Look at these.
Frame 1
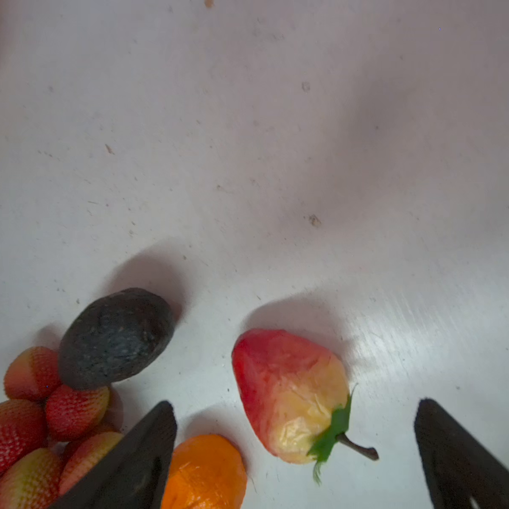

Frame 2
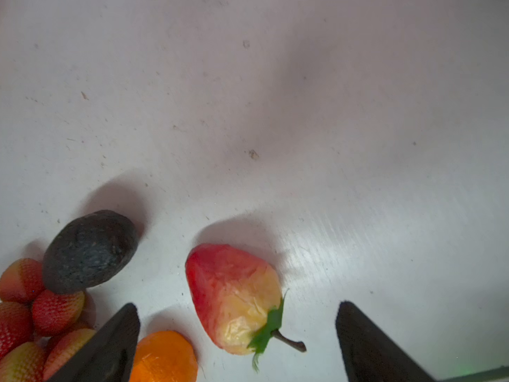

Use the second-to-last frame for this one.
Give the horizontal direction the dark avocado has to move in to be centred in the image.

right

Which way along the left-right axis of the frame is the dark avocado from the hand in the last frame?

left

